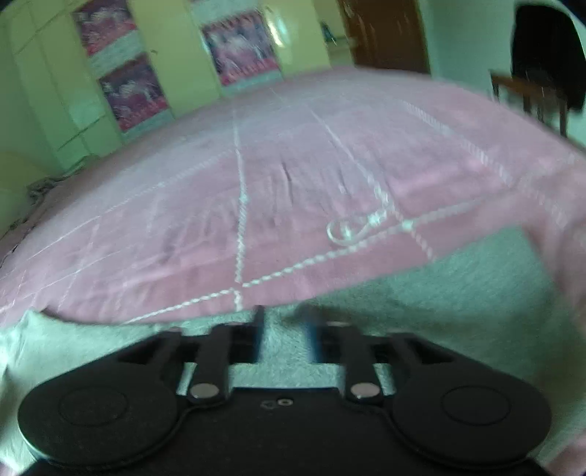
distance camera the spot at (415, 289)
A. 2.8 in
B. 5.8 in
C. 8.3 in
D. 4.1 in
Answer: B. 5.8 in
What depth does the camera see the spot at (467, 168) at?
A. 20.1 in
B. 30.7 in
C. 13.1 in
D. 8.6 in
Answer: D. 8.6 in
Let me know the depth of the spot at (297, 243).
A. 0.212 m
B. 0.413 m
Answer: A. 0.212 m
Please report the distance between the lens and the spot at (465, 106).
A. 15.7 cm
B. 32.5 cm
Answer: B. 32.5 cm
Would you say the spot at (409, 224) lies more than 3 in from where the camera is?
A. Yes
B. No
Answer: A. Yes
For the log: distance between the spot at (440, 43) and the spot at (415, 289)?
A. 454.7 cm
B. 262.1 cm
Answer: B. 262.1 cm
